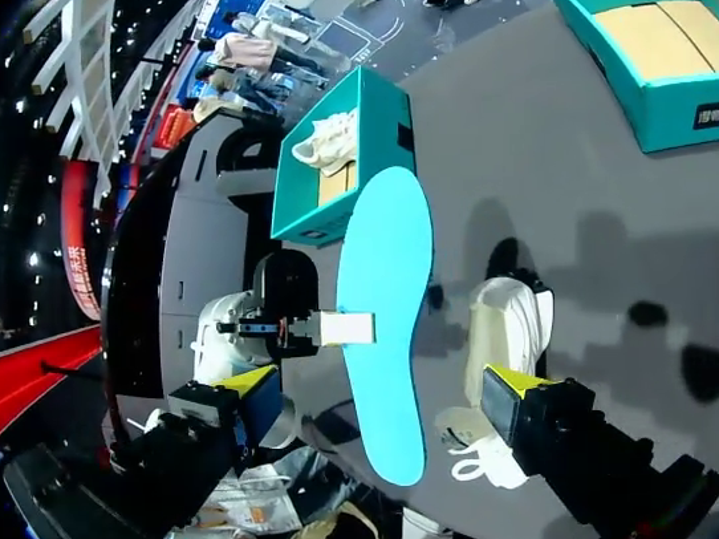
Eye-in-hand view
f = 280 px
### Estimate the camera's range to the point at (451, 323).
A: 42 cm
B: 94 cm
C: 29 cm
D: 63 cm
A

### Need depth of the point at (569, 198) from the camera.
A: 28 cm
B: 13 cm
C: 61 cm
A

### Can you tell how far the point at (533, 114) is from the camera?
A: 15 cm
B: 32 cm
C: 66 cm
B

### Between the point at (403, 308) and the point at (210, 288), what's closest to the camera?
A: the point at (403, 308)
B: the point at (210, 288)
A

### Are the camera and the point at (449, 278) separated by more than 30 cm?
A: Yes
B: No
A

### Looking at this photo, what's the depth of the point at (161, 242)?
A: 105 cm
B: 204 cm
B

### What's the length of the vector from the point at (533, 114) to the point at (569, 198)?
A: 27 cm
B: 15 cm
B

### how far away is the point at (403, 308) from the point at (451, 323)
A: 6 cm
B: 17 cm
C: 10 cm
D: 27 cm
D

